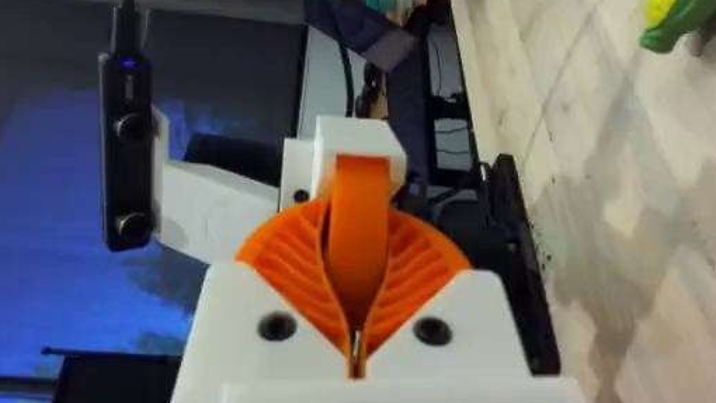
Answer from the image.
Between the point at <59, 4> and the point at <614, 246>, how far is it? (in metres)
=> 3.312 metres
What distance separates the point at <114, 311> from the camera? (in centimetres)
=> 216.1 centimetres
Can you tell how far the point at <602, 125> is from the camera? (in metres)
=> 0.325 metres
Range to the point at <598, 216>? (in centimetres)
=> 32.4 centimetres
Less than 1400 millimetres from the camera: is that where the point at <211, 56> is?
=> no
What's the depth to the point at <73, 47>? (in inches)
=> 106.5 inches
